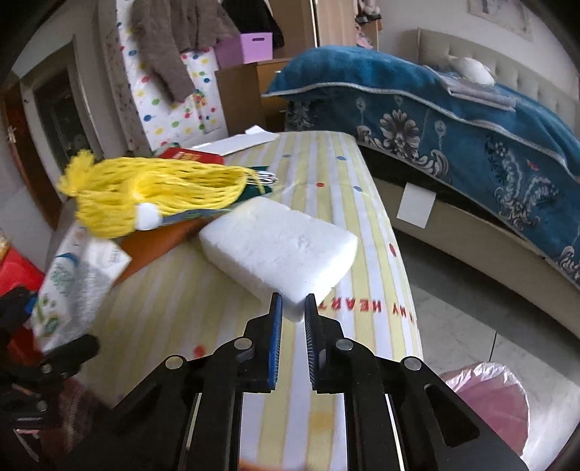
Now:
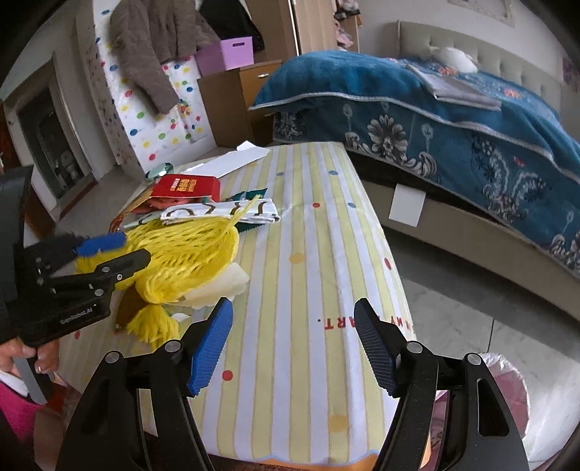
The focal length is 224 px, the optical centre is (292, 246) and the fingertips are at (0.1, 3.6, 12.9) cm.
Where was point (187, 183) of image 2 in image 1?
[191, 156]
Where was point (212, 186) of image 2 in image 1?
[216, 159]
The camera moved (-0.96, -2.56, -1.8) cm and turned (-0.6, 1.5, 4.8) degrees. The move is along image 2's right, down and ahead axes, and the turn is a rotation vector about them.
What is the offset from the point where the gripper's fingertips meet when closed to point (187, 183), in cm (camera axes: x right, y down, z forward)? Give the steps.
Same point in image 1: (191, 156)
Lens distortion: too large to triangulate
Estimated depth ~ 26.9 cm
Right of the camera ~ -14.2 cm
Down from the camera ~ -8.5 cm
From the fingertips = (right, down, depth) - fingertips = (-14.2, -8.5, 26.9) - (0.1, 3.6, 12.9) = (-14.3, -12.1, 14.0) cm
Is that point where the fingertips would close? no
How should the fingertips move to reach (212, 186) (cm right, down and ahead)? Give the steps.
Same point in image 1: (216, 159)
Lens distortion: too large to triangulate
Estimated depth ~ 28.1 cm
Right of the camera ~ -10.8 cm
Down from the camera ~ -8.1 cm
From the fingertips = (right, down, depth) - fingertips = (-10.8, -8.1, 28.1) - (0.1, 3.6, 12.9) = (-10.9, -11.7, 15.2) cm
Is that point where the fingertips would close? no
